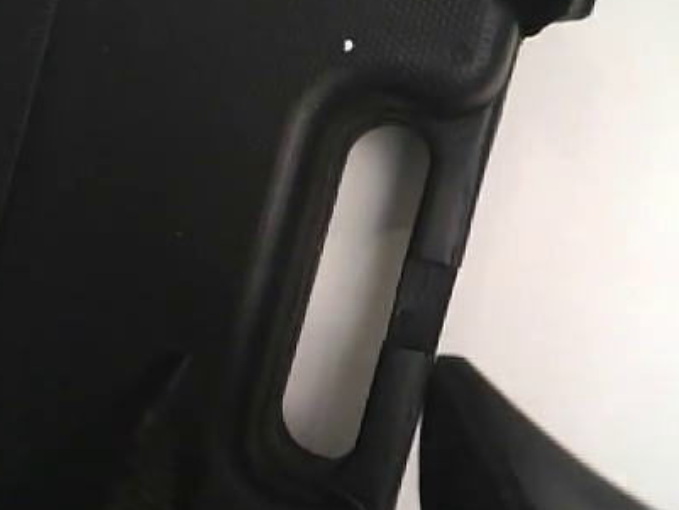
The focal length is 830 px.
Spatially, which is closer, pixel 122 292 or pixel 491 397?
pixel 491 397

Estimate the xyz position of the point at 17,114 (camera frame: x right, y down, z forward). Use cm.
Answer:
(-7.9, -3.5, 20.2)

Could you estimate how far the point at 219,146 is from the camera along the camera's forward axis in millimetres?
199

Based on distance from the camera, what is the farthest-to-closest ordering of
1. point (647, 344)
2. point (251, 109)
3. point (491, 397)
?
point (647, 344) → point (251, 109) → point (491, 397)

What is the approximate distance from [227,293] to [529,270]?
0.096 metres

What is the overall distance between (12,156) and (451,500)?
14.6 cm

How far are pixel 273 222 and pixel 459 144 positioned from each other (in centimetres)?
5.0

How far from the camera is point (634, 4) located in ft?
0.802

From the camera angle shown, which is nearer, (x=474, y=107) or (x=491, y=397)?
(x=491, y=397)

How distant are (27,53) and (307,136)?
2.82 inches

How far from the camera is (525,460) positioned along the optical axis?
0.290 feet

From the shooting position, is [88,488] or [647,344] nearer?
[88,488]

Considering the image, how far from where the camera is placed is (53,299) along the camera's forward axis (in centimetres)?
20.3

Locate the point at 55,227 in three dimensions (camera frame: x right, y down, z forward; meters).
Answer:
(-0.070, -0.007, 0.202)

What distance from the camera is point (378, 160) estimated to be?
24.9 centimetres

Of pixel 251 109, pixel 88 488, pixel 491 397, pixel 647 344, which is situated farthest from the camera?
pixel 647 344

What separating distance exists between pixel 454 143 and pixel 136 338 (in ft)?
0.301

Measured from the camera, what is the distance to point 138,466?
87 millimetres

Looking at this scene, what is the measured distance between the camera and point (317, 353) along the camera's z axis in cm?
25.3

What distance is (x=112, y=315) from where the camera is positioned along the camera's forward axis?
202 mm

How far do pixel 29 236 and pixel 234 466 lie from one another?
7.5cm

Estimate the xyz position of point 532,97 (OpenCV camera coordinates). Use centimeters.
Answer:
(5.7, -4.7, 24.8)

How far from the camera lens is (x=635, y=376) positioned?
24.5 centimetres
